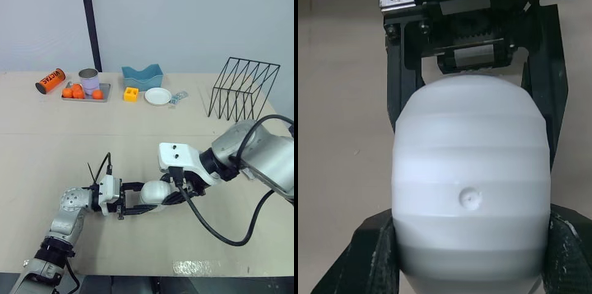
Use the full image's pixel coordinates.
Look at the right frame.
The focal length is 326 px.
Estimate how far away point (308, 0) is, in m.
0.228
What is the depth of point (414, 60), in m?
0.138
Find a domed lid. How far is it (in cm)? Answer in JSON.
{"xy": [466, 193], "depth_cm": 7.9}
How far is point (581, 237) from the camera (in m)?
0.072
